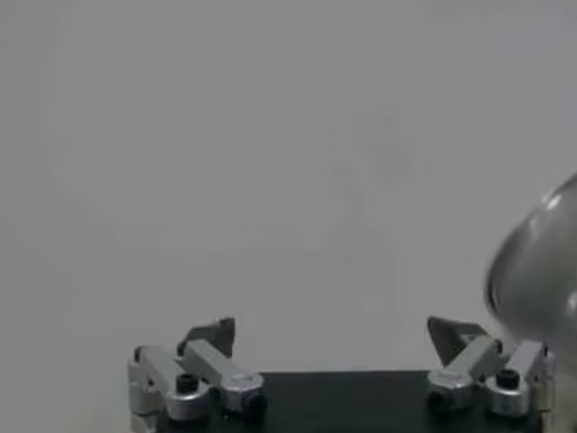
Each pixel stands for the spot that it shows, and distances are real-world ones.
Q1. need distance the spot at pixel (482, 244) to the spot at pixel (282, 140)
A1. Roughly 28.0 centimeters in a straight line.

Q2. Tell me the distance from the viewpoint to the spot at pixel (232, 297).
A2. That's 61.2 centimeters.

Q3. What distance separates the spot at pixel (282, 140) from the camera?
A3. Around 60.7 centimeters.

